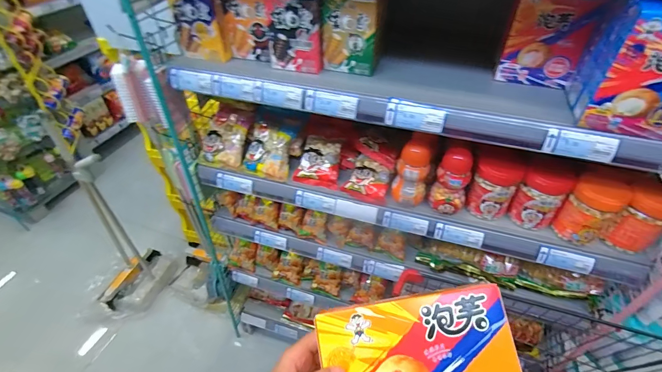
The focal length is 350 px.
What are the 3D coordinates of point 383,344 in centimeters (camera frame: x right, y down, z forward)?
(4.5, 13.5, 29.4)

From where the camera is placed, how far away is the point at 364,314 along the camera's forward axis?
30.1 centimetres

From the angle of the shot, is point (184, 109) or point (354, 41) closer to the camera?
point (354, 41)

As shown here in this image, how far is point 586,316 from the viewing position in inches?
30.71

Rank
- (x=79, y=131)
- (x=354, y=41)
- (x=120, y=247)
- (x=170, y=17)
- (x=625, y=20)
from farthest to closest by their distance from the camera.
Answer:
(x=79, y=131)
(x=120, y=247)
(x=170, y=17)
(x=354, y=41)
(x=625, y=20)

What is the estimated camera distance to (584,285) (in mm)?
767

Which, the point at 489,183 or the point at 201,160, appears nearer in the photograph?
the point at 489,183

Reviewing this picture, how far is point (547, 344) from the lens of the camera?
0.921m

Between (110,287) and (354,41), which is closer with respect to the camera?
(354,41)

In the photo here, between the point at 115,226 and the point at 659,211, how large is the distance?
173.7cm

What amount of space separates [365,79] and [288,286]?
0.753 metres

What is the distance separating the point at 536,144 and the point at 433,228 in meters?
0.263

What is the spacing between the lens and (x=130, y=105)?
2.509 feet

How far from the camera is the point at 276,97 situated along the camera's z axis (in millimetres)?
627

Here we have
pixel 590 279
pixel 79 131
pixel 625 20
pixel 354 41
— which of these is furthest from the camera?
pixel 79 131

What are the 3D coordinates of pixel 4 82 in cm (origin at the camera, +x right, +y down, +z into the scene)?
(-169.2, -53.7, 179.2)

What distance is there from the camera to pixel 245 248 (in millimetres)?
1137

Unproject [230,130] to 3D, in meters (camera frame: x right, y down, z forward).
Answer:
(-0.245, -0.135, 0.841)

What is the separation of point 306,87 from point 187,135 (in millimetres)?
360

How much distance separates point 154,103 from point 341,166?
1.416 feet

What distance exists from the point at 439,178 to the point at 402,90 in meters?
0.184

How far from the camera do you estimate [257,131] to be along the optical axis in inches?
32.34

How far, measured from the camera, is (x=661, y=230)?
61.6 cm
